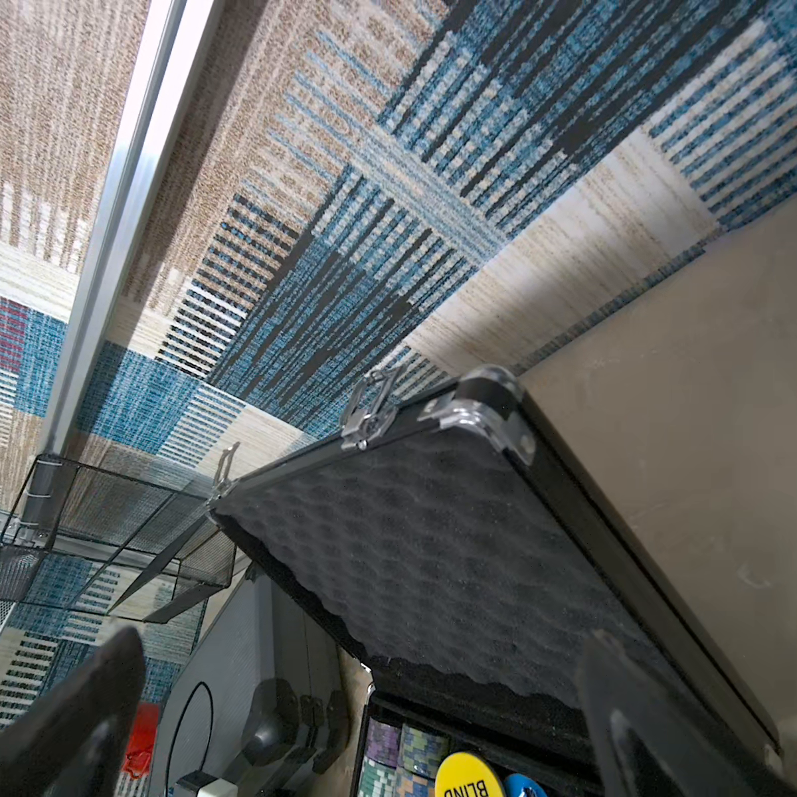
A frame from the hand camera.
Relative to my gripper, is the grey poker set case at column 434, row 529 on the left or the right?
right
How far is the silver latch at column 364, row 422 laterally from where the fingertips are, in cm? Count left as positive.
+0.1
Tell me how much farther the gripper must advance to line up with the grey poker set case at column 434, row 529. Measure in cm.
7.9
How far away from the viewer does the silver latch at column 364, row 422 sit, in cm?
16.7
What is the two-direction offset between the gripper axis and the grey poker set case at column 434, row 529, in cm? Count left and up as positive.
[-2.8, -4.0]
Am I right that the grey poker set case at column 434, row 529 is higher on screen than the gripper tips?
yes
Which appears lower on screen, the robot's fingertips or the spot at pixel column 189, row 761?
the spot at pixel column 189, row 761
